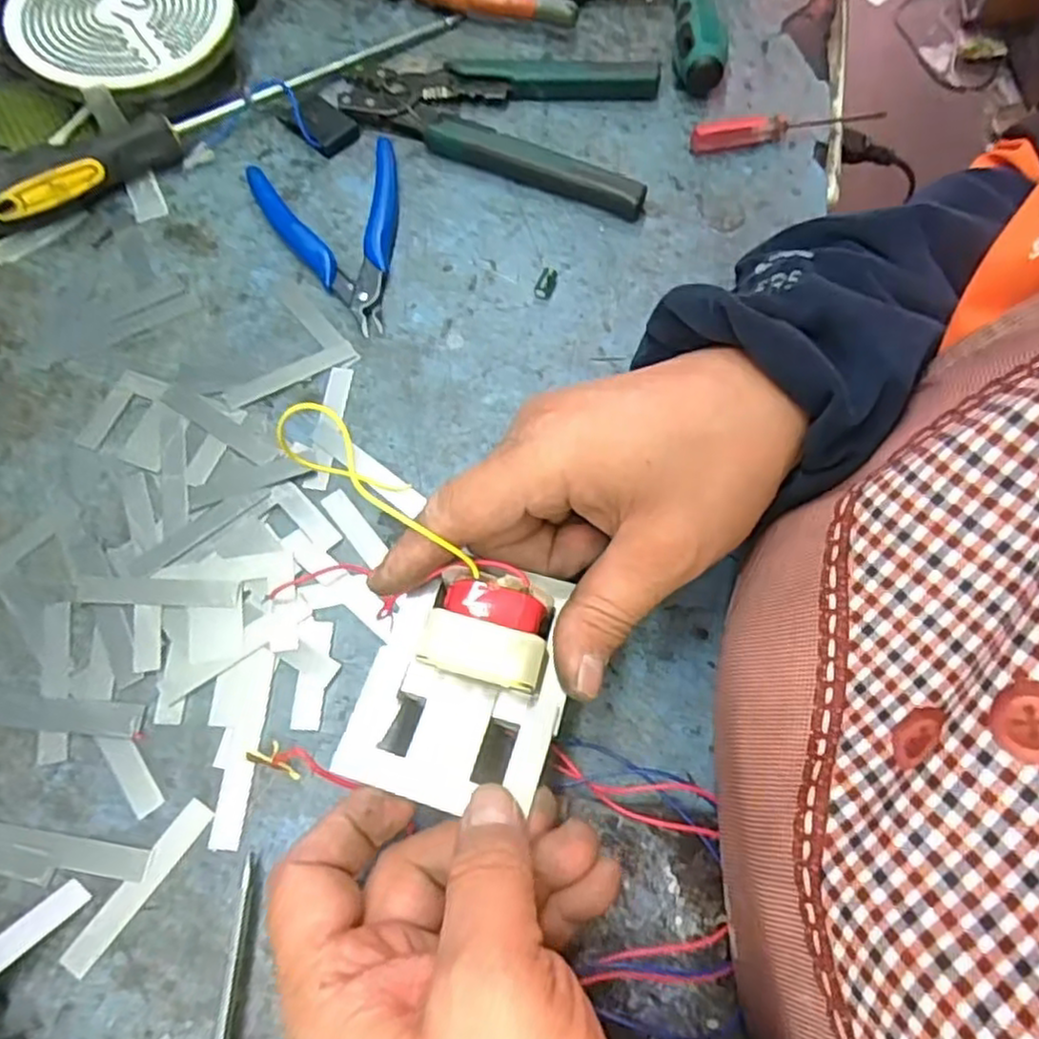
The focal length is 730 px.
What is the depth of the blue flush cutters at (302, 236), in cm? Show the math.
Edge pixels: (379, 138), (379, 332)
Actual span across the view ≈ 10.3 cm
Span in the image = 332 - 138 = 194 px
Distance = focal length * actual span / span in the image = 730 * 10.3 / 194 = 38.8 cm
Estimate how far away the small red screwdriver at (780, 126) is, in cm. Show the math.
Edge pixels: (689, 144), (885, 112)
Actual span across the view ≈ 11.6 cm
Span in the image = sqrt((885 - 689)^2 + (144 - 112)^2) = 199 px
Distance = focal length * actual span / span in the image = 730 * 11.6 / 199 = 42.6 cm
